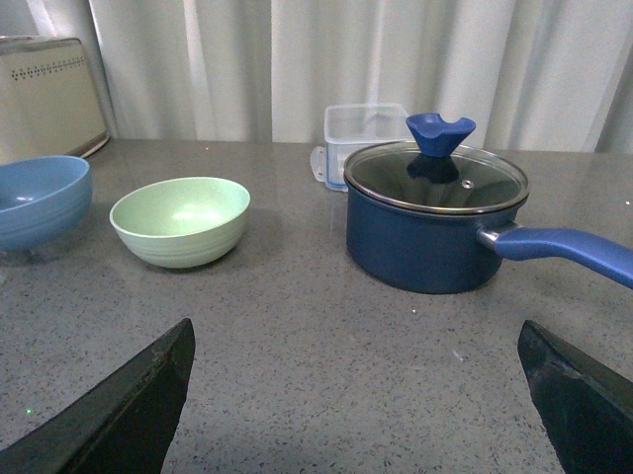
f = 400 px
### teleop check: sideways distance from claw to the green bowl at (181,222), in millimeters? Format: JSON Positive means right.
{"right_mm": -158}

